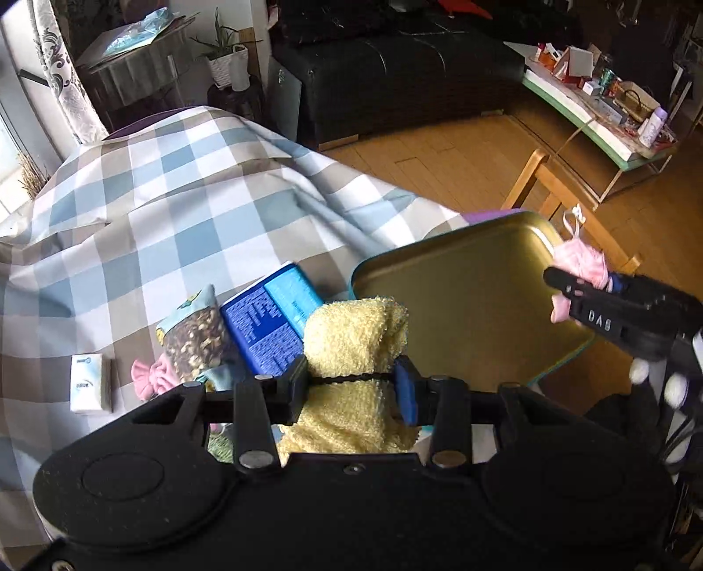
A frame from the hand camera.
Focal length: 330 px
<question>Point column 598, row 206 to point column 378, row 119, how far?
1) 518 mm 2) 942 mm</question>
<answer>2)</answer>
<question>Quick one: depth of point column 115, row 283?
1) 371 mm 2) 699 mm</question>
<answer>1)</answer>
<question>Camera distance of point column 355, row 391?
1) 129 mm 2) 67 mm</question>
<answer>1)</answer>
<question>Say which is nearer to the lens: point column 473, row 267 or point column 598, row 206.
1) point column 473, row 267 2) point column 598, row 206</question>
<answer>1)</answer>
